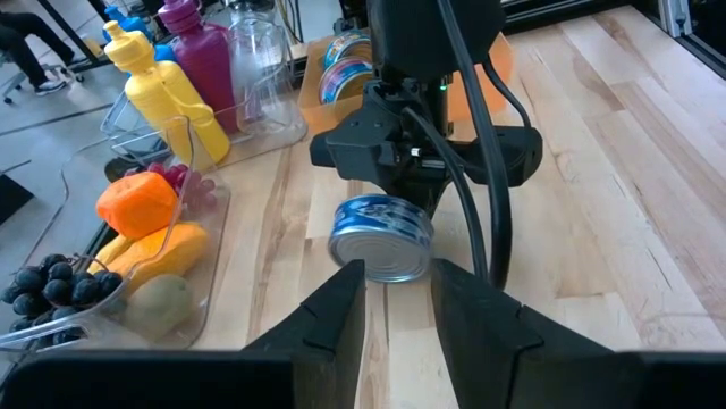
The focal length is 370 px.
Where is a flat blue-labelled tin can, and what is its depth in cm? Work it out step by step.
Location: (381, 236)
Endpoints: (329, 238), (431, 238)
Span in pixels = 431 - 329 = 102 px
True span ≈ 7.7 cm
Distance from the camera = focal length × true span / span in pixels = 370 × 7.7 / 102 = 27.9 cm
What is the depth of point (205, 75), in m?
0.48
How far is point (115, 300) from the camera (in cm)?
29.9
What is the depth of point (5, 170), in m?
2.93
